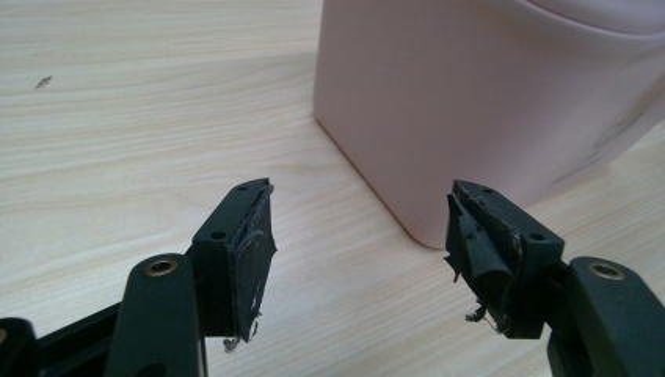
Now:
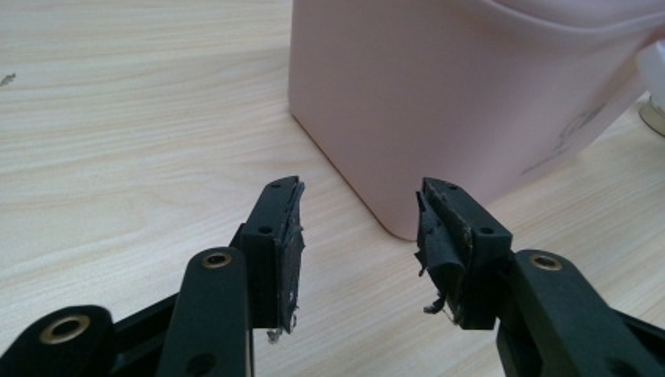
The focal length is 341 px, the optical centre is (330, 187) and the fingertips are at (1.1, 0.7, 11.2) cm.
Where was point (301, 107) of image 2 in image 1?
[326, 112]
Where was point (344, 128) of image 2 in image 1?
[371, 133]
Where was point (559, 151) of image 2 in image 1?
[591, 161]
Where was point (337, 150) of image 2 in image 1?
[363, 155]
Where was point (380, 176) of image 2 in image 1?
[407, 183]
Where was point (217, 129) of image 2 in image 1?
[243, 133]
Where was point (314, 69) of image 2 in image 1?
[342, 75]
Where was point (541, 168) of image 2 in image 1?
[571, 179]
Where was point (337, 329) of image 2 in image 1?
[363, 336]
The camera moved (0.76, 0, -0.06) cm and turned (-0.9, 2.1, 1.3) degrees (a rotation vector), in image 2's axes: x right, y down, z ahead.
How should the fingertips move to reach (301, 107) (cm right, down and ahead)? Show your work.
In image 1: (326, 112)
Lens distortion: small
Corrected for the turn = (326, 112) rotated by (0.9, -2.1, -1.3) degrees = (312, 107)
Shift in x = 312 - 301 = 11 px
Pixels from centre = 312 - 330 = -18 px
Depth = (focal length · move right - pixels from centre · move ahead) / shift = (341 · 0.76 - (-18) · (-0.06)) / 11 = (259.16 - 1.08) / 11 = 258.08 / 11 = 23.5 cm
Right of the camera = (x - centre x) · depth / focal length = (301 - 330) · 23.5 / 341 = -2.0 cm
Down from the camera = (y - centre y) · depth / focal length = (107 - 187) · 23.5 / 341 = -5.5 cm
Offset = (right, down, depth) - fingertips = (-2.0, -5.5, 23.5) - (1.1, 0.7, 11.2) = (-3.1, -6.2, 12.3) cm
Would closing now pinch that exact spot? no
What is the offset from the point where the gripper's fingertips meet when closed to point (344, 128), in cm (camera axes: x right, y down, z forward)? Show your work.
In image 1: (371, 133)
Lens distortion: small
Corrected for the turn = (371, 133) rotated by (0.9, -2.1, -1.3) degrees = (357, 127)
Shift in x = 357 - 344 = 13 px
Pixels from centre = 357 - 330 = 27 px
Depth = (focal length · move right - pixels from centre · move ahead) / shift = (341 · 0.76 - 27 · (-0.06)) / 13 = (259.16 - (-1.62)) / 13 = 260.78 / 13 = 20.1 cm
Right of the camera = (x - centre x) · depth / focal length = (344 - 330) · 20.1 / 341 = 0.8 cm
Down from the camera = (y - centre y) · depth / focal length = (128 - 187) · 20.1 / 341 = -3.5 cm
Offset = (right, down, depth) - fingertips = (0.8, -3.5, 20.1) - (1.1, 0.7, 11.2) = (-0.3, -4.2, 8.9) cm
Would closing now pinch that exact spot? no
